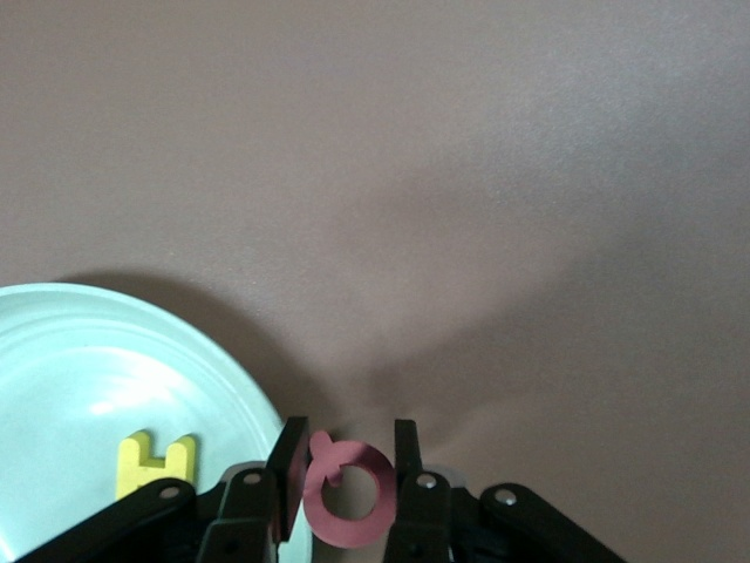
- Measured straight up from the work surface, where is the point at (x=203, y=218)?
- Approximately 0.0 inches
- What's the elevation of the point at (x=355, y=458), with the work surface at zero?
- Approximately 2.0 inches
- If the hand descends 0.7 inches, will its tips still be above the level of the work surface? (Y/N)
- Y
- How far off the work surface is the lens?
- Approximately 7.7 inches
